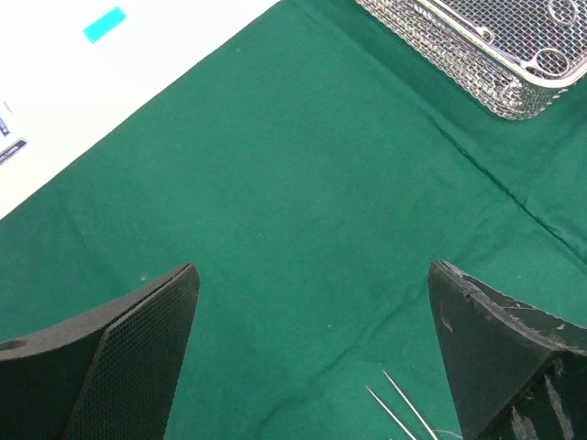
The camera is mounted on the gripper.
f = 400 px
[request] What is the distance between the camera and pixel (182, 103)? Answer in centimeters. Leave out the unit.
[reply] 39.9
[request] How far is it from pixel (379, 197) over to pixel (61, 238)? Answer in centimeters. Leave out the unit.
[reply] 29.4
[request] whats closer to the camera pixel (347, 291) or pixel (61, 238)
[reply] pixel (347, 291)
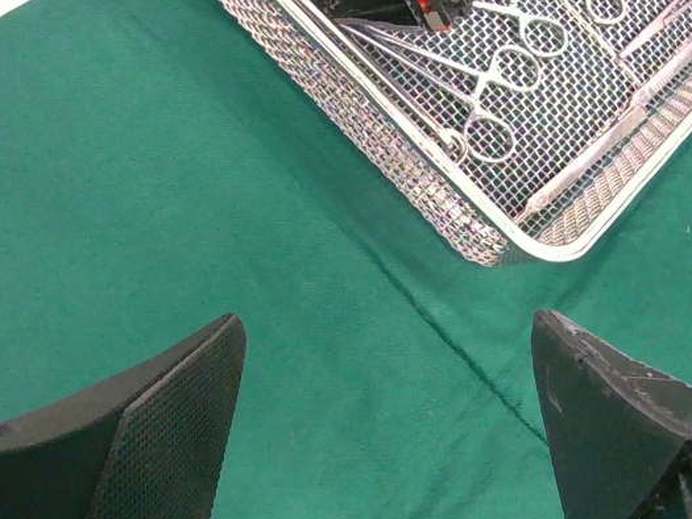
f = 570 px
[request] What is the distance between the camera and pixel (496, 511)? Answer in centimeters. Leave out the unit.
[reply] 27.5
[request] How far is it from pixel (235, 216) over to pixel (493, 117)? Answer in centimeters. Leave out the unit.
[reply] 15.0
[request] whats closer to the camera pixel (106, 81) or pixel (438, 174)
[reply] pixel (438, 174)
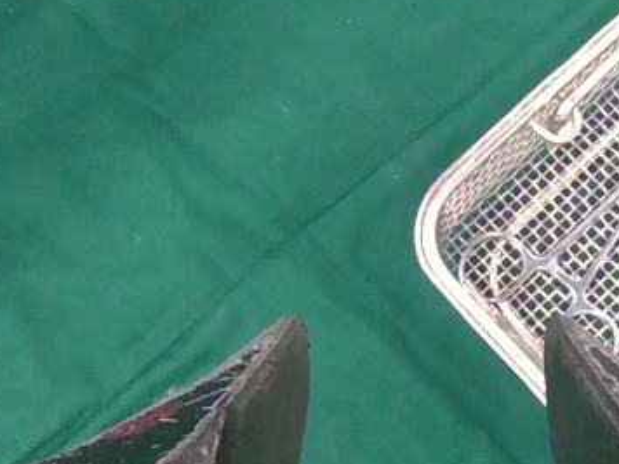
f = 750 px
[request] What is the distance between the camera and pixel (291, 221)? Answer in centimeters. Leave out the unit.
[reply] 33.2
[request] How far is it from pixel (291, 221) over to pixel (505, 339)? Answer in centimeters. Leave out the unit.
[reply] 12.2
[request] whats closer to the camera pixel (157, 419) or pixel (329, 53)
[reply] pixel (157, 419)
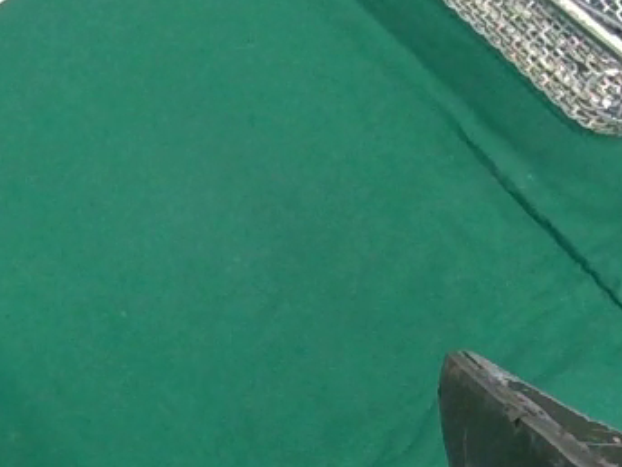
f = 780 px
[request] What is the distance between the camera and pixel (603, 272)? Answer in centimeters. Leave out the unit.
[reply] 36.7
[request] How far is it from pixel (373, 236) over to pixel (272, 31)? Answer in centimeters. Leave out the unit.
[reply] 12.3
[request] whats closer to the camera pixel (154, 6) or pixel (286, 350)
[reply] pixel (286, 350)
